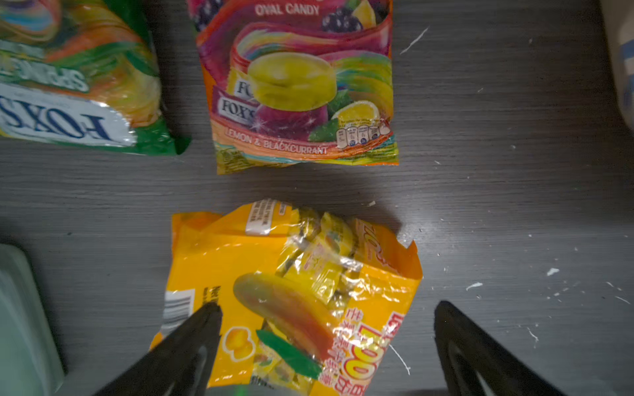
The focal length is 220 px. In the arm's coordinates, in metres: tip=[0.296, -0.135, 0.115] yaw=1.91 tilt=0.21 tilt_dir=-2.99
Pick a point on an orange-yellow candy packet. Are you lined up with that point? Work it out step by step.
Orange-yellow candy packet: at (311, 281)
Going straight down, the gripper lands at: (320, 262)
Gap right in the image ~ -0.005 m
Gap up in the image ~ -0.012 m
Image right, in the arm's axes = (cos(yaw), sin(yaw)) = (cos(1.91), sin(1.91)) = (-0.333, 0.943)
Image up, in the arm's axes = (-sin(yaw), cos(yaw)) = (-0.943, -0.333)
Move = gap right * image right + gap up * image up = -0.005 * (-0.333, 0.943) + (-0.012) * (-0.943, -0.333) = (0.013, -0.001) m
Goal = tip + move = (0.296, -0.135) + (0.013, -0.001) = (0.309, -0.136) m
Distance to move = sqrt(0.013**2 + (-0.001)**2) = 0.013 m
Lined up (within 0.02 m)? 0.013 < 0.02, so yes
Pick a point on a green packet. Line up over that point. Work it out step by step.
Green packet: at (80, 84)
Going straight down, the gripper lands at: (320, 262)
Gap right in the image ~ -0.136 m
Gap up in the image ~ 0.096 m
Image right, in the arm's axes = (cos(yaw), sin(yaw)) = (cos(1.91), sin(1.91)) = (-0.333, 0.943)
Image up, in the arm's axes = (-sin(yaw), cos(yaw)) = (-0.943, -0.333)
Move = gap right * image right + gap up * image up = -0.136 * (-0.333, 0.943) + 0.096 * (-0.943, -0.333) = (-0.045, -0.160) m
Goal = tip + move = (0.296, -0.135) + (-0.045, -0.160) = (0.251, -0.295) m
Distance to move = sqrt((-0.045)**2 + (-0.160)**2) = 0.166 m
Already lined up (within 0.02 m)? 0.166 >= 0.02, so no
